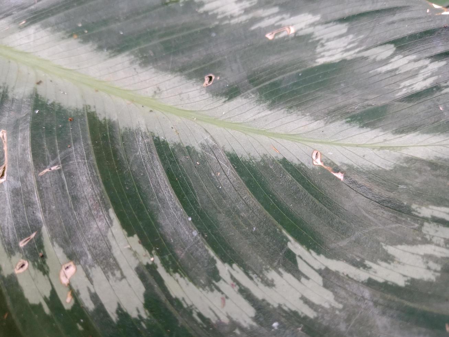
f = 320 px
(1) Report the point-to-point distance between the brown blemish at <320, 163> and point <410, 243>. Measure in millimeters. A rough figure will do.
Solution: 48 millimetres
(2) What's the distance from my viewpoint to the brown blemish at <320, 163> in millimeters? A rough figure will do.
Solution: 137 millimetres
(3) How far away from the viewer does point <419, 182> sit in millimeters? A rough figure will do.
Solution: 134 millimetres
(4) What distance is point <208, 26> from the camera at in millimeters? A rough figure will do.
Solution: 141 millimetres
(5) For the log: distance between point <419, 182> and point <208, 26> in millimeters? A rough figure will do.
Solution: 111 millimetres
(6) Looking at this photo, what's the depth of point <410, 243> in millimeters? A rough figure will do.
Solution: 133 millimetres
